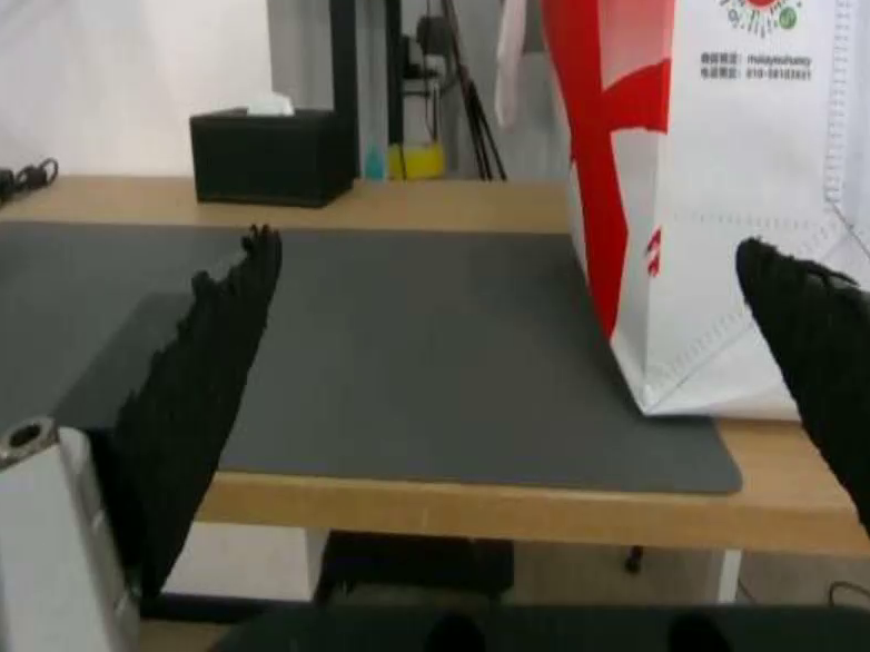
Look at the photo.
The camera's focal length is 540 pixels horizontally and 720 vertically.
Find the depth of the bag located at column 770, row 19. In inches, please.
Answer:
About 11.0 in
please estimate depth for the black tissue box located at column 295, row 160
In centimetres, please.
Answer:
About 72.4 cm
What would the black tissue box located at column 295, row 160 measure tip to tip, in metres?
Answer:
About 0.222 m
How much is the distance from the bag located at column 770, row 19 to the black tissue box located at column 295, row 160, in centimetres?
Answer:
About 58.8 cm
